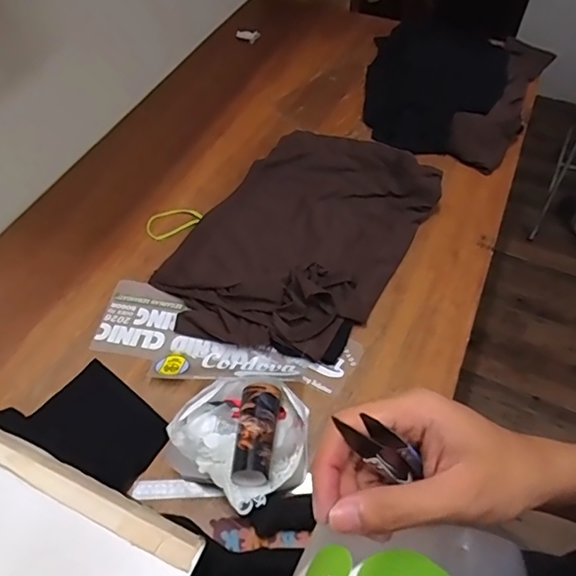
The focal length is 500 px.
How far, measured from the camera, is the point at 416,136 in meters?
1.158

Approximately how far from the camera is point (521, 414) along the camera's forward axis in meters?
1.636

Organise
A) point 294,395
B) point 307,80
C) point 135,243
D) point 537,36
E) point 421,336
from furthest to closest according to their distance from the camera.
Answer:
point 537,36 → point 307,80 → point 135,243 → point 421,336 → point 294,395

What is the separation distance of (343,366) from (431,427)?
58.3 cm

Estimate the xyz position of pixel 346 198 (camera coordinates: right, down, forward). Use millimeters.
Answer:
(119, -181, 1014)

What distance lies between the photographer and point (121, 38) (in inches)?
49.51

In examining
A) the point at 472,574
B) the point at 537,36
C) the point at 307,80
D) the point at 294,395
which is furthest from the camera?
the point at 537,36

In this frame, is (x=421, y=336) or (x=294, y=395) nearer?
(x=294, y=395)

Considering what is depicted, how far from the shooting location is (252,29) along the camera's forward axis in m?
1.438

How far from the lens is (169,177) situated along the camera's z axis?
3.762ft

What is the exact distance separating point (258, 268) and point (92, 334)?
0.313 meters

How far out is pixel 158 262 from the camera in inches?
38.00

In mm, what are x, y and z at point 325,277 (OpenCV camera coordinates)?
(65, -19, 866)

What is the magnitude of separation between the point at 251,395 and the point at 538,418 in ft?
4.145

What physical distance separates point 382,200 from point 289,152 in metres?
0.228

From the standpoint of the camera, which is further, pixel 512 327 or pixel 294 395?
pixel 512 327

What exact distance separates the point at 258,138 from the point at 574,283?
1417 millimetres

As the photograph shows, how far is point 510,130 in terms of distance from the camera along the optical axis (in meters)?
1.167

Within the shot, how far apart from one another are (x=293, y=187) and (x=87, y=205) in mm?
432

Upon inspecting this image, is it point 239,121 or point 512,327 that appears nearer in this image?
point 239,121

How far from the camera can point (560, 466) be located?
0.878 feet

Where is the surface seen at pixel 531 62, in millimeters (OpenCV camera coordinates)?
(645, -598, 1336)

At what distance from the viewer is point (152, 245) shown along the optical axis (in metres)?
0.990
